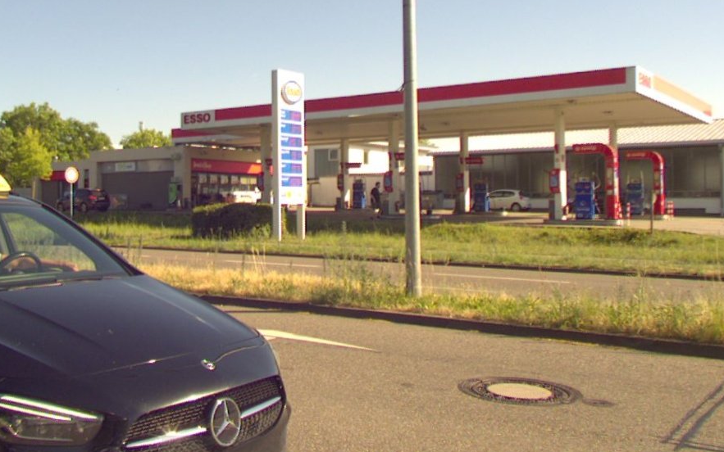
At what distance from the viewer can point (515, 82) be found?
35455mm

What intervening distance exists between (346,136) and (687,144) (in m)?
20.6

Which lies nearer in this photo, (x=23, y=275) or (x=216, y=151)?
(x=23, y=275)

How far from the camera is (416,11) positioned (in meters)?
10.2

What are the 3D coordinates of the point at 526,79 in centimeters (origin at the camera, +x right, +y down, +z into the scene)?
(651, -589, 3523)

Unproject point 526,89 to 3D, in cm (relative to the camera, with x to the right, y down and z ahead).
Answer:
(651, -545, 3526)

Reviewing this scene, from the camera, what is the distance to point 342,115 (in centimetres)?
3952

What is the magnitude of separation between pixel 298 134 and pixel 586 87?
37.2ft

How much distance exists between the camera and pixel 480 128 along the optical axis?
48077mm

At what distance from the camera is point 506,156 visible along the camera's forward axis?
60335 mm

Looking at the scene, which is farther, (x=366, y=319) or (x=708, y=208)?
(x=708, y=208)

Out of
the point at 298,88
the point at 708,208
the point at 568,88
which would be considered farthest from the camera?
the point at 708,208

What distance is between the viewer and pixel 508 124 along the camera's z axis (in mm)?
46374

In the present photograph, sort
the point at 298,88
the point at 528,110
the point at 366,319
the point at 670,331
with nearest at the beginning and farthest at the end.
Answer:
the point at 670,331 < the point at 366,319 < the point at 298,88 < the point at 528,110

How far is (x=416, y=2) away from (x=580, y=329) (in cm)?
422

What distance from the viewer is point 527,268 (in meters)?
21.9

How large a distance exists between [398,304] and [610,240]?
21.7 m

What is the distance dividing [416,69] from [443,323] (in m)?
2.99

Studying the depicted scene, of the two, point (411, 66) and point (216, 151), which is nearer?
point (411, 66)

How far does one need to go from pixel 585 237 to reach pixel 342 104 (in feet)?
44.2

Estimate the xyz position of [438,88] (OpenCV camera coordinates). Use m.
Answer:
(3.18, -5.91, 37.08)

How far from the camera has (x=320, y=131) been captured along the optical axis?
1860 inches

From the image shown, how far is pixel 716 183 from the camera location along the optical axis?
54.4m
